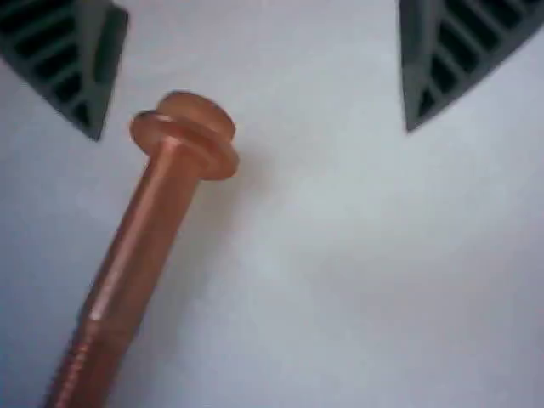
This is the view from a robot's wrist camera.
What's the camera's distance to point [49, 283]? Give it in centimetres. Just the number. 20.6
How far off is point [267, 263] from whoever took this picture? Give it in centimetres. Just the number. 19.9
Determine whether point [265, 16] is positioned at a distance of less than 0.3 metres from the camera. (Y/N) Y
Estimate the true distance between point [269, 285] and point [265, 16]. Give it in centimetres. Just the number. 12.9
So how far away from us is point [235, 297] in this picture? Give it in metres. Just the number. 0.209
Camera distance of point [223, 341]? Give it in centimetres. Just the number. 22.3
